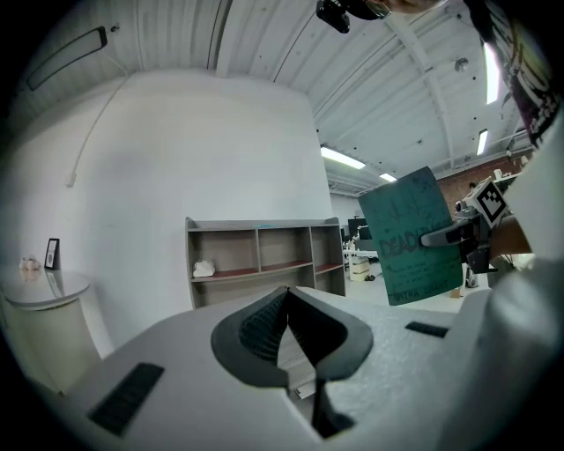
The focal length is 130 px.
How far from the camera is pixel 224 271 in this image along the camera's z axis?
24.42 inches

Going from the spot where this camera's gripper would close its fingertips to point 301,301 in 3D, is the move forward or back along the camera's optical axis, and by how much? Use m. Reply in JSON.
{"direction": "back", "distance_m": 0.028}

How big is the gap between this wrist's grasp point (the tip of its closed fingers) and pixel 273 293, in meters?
0.022

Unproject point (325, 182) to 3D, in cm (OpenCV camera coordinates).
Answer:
(34.3, -34.3, 105.7)

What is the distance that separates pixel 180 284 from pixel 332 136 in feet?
9.020

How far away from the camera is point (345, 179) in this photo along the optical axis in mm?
3507

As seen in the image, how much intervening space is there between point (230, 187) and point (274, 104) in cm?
94.5

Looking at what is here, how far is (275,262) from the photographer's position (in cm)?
76.7

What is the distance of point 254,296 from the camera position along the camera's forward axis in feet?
0.292

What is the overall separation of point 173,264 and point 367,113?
9.002 feet

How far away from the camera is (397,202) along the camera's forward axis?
0.707 ft

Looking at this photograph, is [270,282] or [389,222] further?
[270,282]

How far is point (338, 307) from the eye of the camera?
2.52 inches

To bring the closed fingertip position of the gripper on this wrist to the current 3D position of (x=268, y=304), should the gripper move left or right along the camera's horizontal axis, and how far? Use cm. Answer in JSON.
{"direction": "left", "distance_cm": 1.9}

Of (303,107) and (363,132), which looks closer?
(303,107)

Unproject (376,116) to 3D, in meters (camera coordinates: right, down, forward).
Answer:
(1.440, -1.679, 1.484)

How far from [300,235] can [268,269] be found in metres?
0.298

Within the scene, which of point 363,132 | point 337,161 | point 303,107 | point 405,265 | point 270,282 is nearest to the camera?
point 405,265

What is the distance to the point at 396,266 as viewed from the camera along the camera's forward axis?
214mm

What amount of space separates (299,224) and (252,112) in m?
0.952

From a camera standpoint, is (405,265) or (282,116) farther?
(282,116)

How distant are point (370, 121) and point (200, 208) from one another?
260.9cm

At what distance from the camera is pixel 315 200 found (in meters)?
0.974

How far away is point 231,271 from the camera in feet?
2.040

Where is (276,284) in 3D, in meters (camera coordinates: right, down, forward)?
(-0.050, 0.360, 0.747)

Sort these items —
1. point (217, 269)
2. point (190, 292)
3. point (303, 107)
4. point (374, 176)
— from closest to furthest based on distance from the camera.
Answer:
point (190, 292), point (217, 269), point (303, 107), point (374, 176)

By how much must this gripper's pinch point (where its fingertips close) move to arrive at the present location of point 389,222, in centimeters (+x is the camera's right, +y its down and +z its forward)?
(20.2, -5.6, 11.7)
